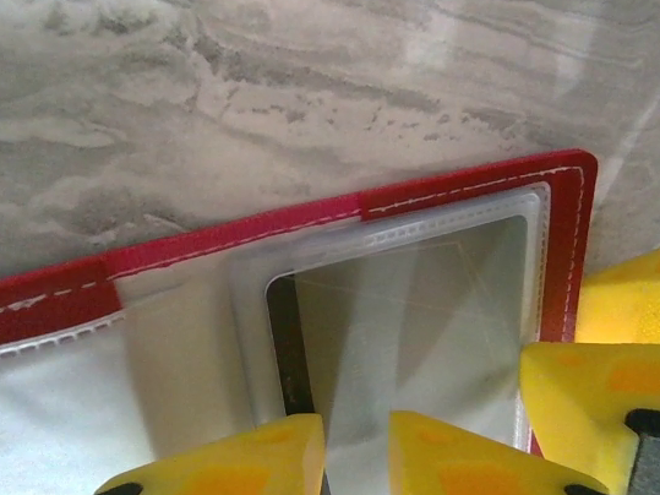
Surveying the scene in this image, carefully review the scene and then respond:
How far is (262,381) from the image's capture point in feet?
0.282

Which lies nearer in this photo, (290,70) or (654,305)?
(290,70)

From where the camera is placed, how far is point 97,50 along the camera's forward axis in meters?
0.065

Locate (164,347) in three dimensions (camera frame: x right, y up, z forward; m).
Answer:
(-0.027, -0.016, 0.078)

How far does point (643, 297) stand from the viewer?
0.112 metres

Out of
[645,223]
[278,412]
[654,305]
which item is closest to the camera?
[278,412]

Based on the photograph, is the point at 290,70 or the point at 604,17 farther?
the point at 604,17

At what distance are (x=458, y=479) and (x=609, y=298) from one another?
7.5cm

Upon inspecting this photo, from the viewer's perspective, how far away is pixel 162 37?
0.221ft

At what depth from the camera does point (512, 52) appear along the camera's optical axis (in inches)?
3.67

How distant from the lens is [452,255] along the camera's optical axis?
96mm

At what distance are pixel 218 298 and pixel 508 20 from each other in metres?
0.074

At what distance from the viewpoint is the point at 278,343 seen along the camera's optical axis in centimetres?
8.5

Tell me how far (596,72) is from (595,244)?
0.045m

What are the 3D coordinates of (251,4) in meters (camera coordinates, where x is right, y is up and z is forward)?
(-0.011, 0.035, 0.071)

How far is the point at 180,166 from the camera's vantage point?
0.074m

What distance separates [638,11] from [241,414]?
11.9 cm
